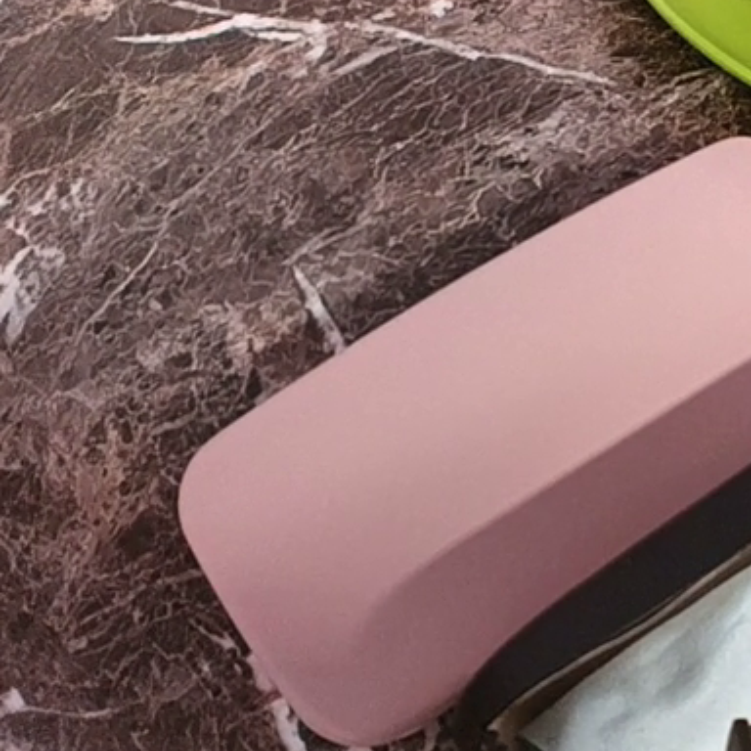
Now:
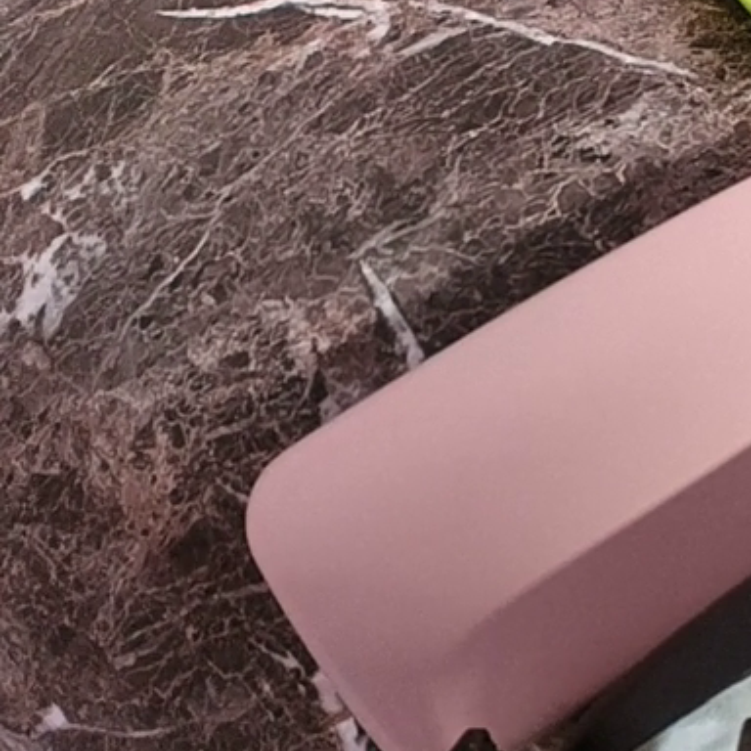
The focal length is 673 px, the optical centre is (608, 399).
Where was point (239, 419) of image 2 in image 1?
[182, 415]
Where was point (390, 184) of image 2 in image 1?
[321, 195]
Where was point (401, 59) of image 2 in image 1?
[336, 78]
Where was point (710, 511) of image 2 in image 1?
[604, 488]
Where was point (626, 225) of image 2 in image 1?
[542, 226]
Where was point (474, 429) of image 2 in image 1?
[381, 413]
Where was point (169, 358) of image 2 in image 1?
[119, 360]
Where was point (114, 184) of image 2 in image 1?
[72, 200]
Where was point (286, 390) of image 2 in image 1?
[224, 387]
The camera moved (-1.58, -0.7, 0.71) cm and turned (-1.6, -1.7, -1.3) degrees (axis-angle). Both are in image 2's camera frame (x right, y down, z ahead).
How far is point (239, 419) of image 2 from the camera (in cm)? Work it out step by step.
In image 1: (182, 415)
Lens distortion: too large to triangulate
Depth: about 13.8 cm
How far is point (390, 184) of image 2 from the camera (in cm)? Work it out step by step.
In image 1: (321, 195)
Lens distortion: too large to triangulate
Depth: about 15.6 cm
